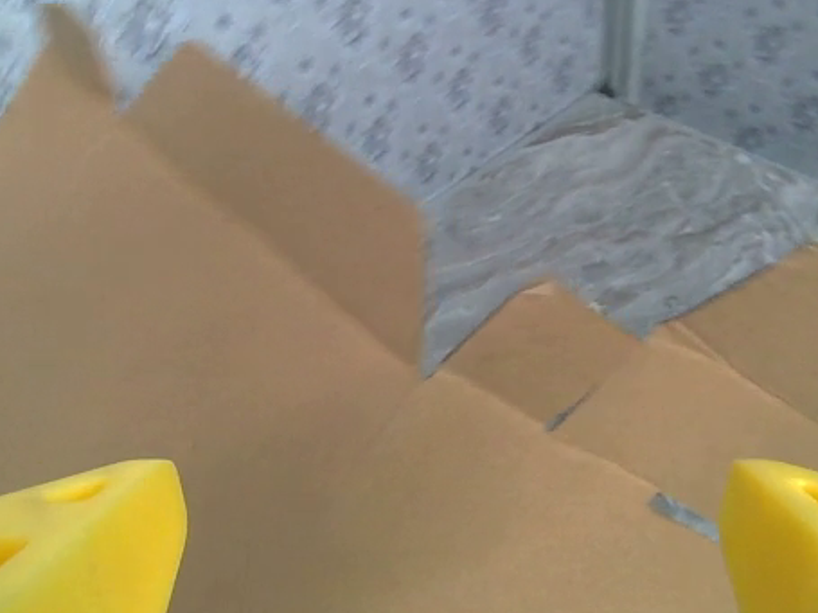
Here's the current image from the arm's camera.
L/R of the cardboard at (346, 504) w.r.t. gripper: Left
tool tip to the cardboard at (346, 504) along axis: 3.8 inches
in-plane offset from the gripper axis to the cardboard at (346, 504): 1.3 inches to the left; 4.0 inches down
